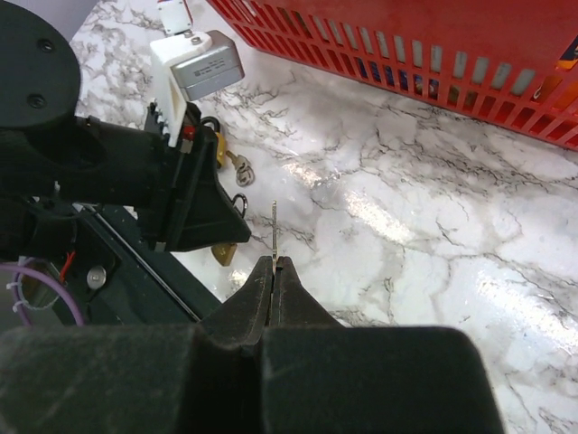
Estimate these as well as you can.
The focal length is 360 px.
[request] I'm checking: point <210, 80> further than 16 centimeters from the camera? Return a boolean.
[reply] true
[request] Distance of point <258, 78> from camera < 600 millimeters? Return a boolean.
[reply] true
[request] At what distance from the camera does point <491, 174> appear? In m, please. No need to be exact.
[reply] That's 0.32 meters.
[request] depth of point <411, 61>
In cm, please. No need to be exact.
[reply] I'd estimate 29 centimeters.
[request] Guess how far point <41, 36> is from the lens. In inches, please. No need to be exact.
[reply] 6 inches from the camera.
